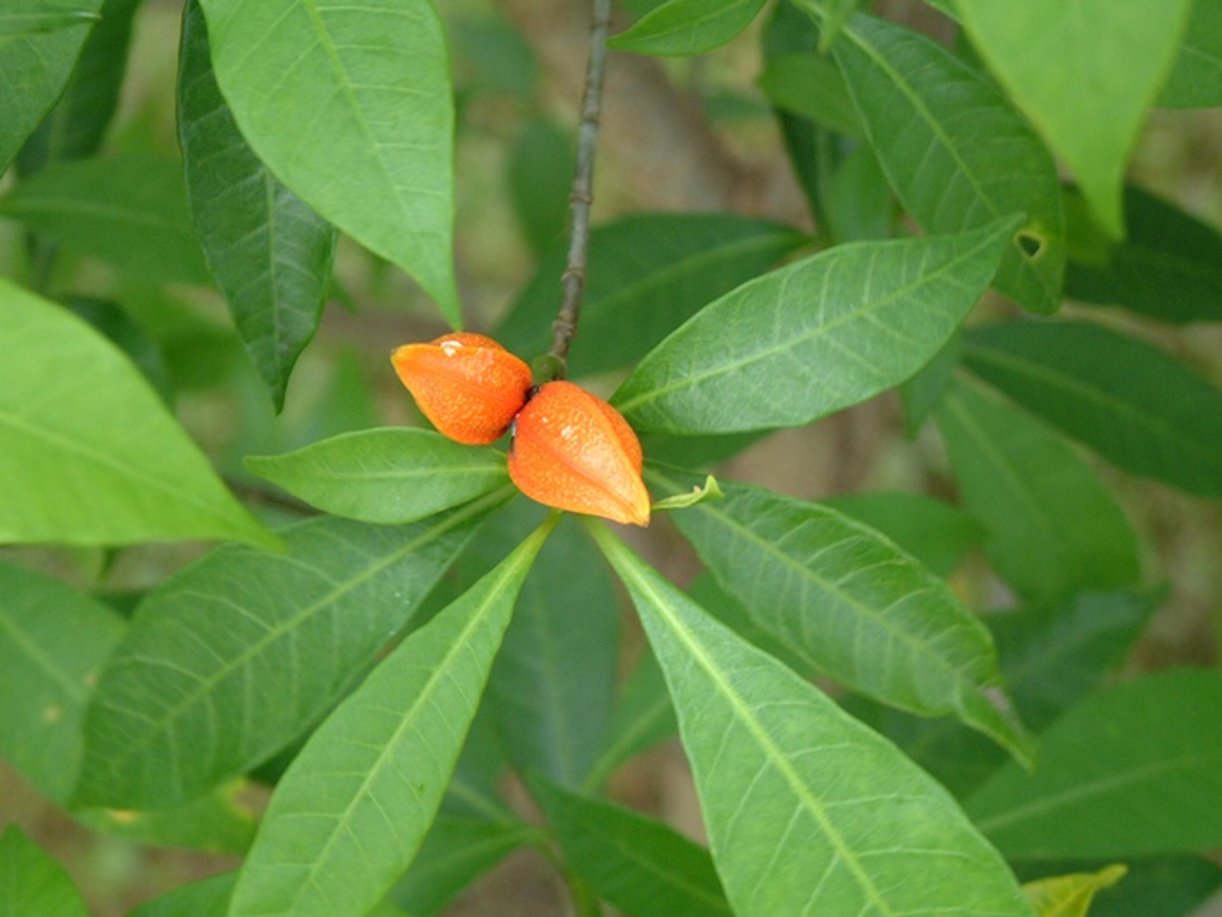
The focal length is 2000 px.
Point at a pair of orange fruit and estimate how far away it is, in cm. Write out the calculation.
Position in the image: (540, 420)
Edges: (404, 344), (648, 502)
Span in pixels = √((648 − 404)² + (502 − 344)²) = 291 px
True span ≈ 4.9 cm
Distance = focal length × true span / span in pixels = 2000 × 4.9 / 291 = 33.7 cm
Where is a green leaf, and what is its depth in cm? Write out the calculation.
Position in the image: (252, 652)
Edges: (77, 788), (489, 498)
Span in pixels = √((489 − 77)² + (788 − 498)²) = 504 px
True span ≈ 9.3 cm
Distance = focal length × true span / span in pixels = 2000 × 9.3 / 504 = 36.9 cm
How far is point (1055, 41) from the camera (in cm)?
25.7
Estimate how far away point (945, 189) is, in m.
0.372
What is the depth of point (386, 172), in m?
0.305
